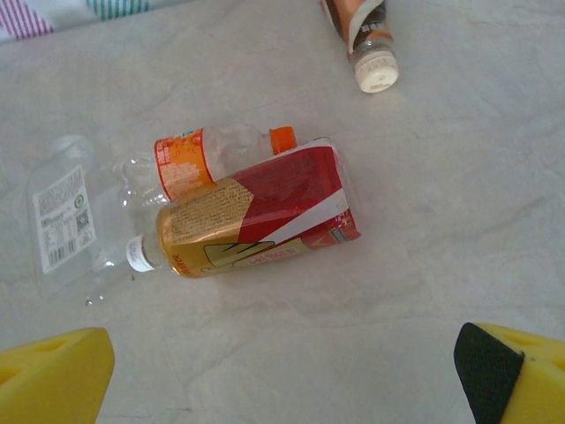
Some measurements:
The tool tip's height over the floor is 16.8 centimetres.
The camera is 26.1 centimetres above the floor.
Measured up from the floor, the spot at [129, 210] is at 4.3 centimetres.
